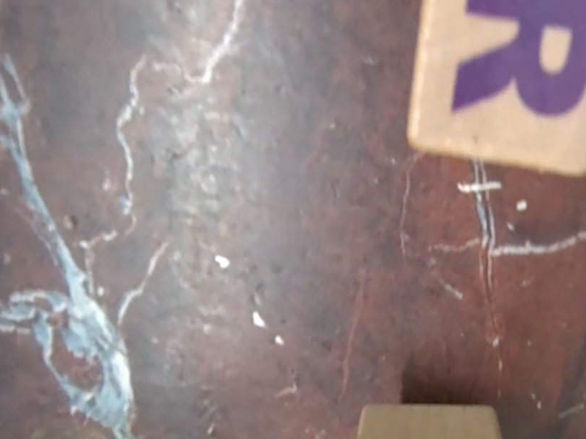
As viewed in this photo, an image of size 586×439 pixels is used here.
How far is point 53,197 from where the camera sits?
129 mm

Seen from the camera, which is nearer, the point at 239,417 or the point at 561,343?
the point at 561,343

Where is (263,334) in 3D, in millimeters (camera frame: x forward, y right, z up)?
(122, -6, -26)

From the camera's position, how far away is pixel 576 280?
0.319ft

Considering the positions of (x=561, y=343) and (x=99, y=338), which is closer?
(x=561, y=343)

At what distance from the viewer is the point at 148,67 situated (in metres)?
0.116

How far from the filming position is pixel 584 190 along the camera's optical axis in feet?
0.306

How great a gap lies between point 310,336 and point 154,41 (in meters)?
0.068

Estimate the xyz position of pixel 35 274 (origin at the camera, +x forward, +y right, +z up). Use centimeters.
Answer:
(13.4, -5.7, -1.3)

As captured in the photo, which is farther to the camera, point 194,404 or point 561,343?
point 194,404

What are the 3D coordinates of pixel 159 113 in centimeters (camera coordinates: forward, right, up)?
(11.7, -2.7, 2.1)

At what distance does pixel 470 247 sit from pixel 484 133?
3.9cm

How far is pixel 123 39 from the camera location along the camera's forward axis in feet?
0.381

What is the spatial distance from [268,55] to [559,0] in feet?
0.198

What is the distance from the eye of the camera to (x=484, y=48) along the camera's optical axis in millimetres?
68

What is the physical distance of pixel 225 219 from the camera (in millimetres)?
118

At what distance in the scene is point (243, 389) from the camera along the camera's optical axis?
12.6cm

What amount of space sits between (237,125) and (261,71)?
0.012 m

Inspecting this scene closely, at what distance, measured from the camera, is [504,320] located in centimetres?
10.4

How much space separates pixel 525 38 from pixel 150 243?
92mm

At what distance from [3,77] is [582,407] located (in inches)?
5.80
